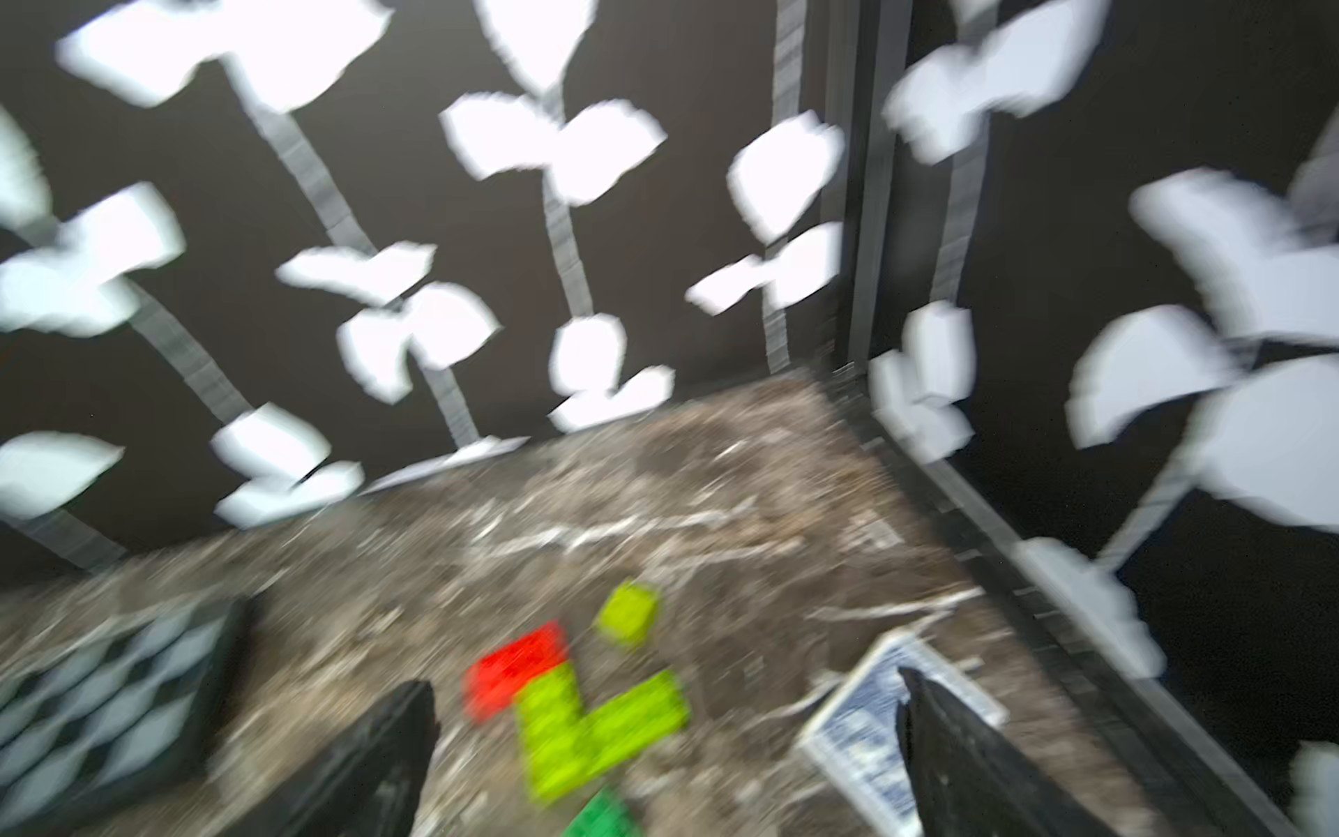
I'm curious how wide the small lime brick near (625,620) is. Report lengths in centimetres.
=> 3.7 cm.
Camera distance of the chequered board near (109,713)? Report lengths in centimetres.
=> 33.9 cm.
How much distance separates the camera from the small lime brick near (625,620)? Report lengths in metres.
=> 0.344 m.
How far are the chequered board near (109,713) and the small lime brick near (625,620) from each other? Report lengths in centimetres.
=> 38.0 cm.
